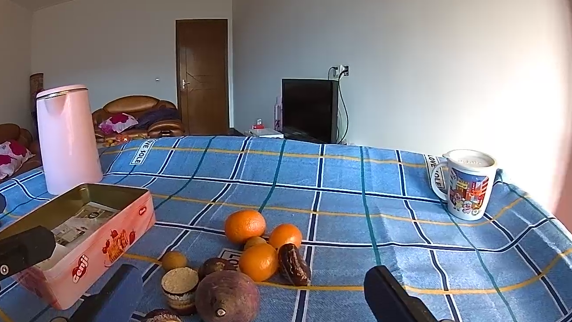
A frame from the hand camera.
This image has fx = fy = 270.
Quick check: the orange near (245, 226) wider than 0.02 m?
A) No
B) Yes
B
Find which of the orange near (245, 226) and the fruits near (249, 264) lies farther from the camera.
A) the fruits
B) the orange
B
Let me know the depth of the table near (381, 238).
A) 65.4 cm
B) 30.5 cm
B
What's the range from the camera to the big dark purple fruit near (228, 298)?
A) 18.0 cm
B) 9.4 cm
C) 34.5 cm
A
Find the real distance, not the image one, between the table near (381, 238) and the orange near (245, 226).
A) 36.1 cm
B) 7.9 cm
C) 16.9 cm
C
